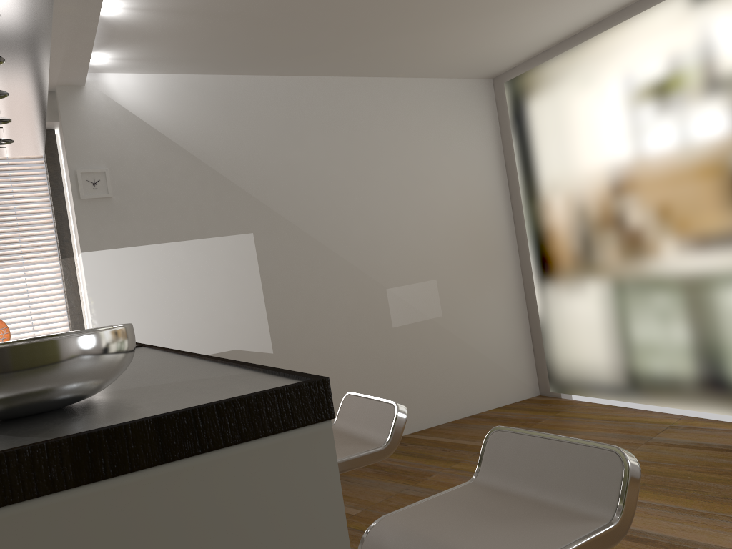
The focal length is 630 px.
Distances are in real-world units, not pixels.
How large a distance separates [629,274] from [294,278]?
92.9 inches

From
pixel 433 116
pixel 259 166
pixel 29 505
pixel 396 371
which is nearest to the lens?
pixel 29 505

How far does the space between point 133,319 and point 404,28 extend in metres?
2.51

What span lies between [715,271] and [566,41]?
1997mm

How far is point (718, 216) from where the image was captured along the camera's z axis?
3.84 meters

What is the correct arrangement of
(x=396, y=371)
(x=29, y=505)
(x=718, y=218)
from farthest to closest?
(x=396, y=371)
(x=718, y=218)
(x=29, y=505)

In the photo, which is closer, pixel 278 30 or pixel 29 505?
pixel 29 505

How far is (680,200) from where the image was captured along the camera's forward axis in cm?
404

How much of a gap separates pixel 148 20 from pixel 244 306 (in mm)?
1855

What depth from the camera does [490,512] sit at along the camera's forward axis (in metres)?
1.29

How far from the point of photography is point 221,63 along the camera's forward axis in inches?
163

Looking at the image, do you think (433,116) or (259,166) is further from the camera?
(433,116)

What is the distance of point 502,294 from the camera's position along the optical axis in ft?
17.5

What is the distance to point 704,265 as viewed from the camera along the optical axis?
3955 mm

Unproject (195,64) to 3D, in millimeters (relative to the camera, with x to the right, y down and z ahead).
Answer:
(-1098, -1351, 4082)

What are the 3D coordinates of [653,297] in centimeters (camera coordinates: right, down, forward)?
(195, 15, 431)

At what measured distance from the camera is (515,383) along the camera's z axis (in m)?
5.34

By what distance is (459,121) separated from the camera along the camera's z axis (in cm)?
526

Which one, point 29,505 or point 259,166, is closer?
point 29,505

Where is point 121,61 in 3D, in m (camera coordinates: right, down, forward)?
(-1.49, -1.29, 3.85)

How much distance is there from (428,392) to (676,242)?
2071mm

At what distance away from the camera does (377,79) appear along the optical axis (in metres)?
4.92

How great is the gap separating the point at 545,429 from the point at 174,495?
13.3 ft
